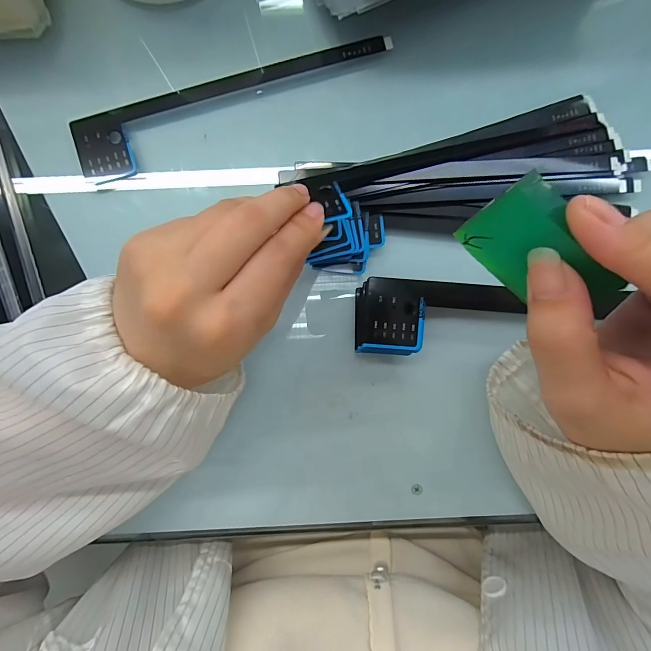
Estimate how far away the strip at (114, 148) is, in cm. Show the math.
Opposite edges: (73, 142), (392, 49)
Real size ≈ 22.8 cm
Apparent size = √((392 - 73)² + (142 - 49)²) = 332 px
Focal length ≈ 340 px
Depth = focal length · real size / apparent size = 340 · 22.8 / 332 = 23.3 cm
